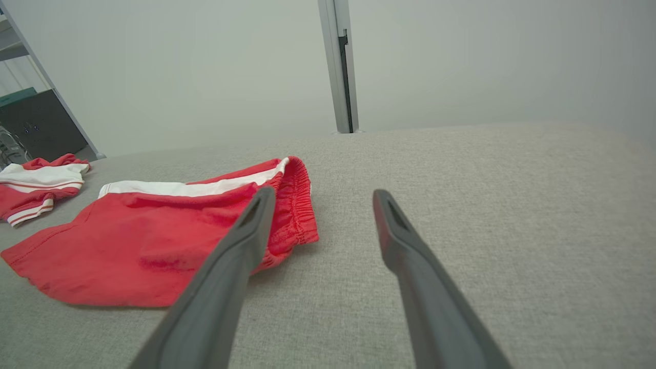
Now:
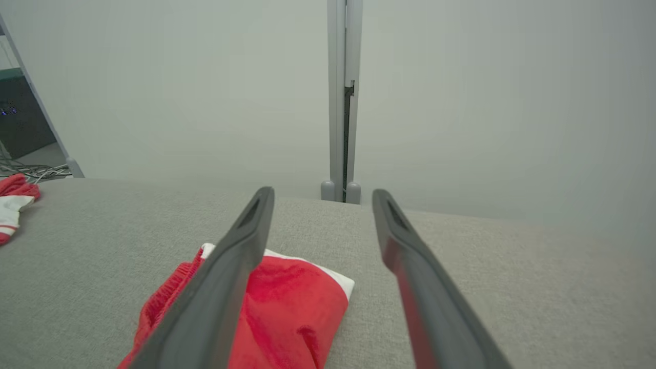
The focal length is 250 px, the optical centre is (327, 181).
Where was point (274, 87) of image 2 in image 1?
[274, 49]
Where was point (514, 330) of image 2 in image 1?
[496, 176]
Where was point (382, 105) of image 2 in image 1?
[375, 49]
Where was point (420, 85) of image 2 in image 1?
[407, 23]
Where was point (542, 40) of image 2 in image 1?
out of view
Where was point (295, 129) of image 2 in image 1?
[299, 87]
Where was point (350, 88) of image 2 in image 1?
[344, 37]
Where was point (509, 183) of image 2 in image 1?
[503, 105]
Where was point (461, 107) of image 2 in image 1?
[448, 38]
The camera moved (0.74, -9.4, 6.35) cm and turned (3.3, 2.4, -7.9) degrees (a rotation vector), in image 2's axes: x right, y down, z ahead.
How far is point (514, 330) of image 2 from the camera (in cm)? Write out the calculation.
Match in image 1: (496, 176)
Lens distortion: too large to triangulate
Depth by eye ≈ 20.6 cm
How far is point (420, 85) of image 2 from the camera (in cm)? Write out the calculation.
Match in image 1: (407, 23)
Lens distortion: small
Corrected for the turn = (407, 23) rotated by (-3.3, -2.4, 7.9) degrees = (412, 55)
Parallax in y = 55 - 85 = -30 px
Pixels from centre = 55 - 181 = -126 px
Depth = (focal length · move down - pixels from centre · move ahead) / parallax = (250 · (-9.4) - (-126) · 6.35) / (-30) = (-2350 - (-800.1)) / (-30) = -1549.9 / (-30) = 51.7 cm
